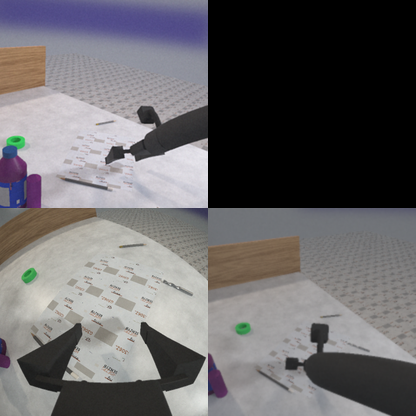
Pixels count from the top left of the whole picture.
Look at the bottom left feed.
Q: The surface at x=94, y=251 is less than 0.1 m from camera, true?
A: no
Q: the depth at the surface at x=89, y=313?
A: 0.230 m
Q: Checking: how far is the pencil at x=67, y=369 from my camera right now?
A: 0.173 m
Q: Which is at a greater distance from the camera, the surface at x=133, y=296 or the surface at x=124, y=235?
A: the surface at x=124, y=235
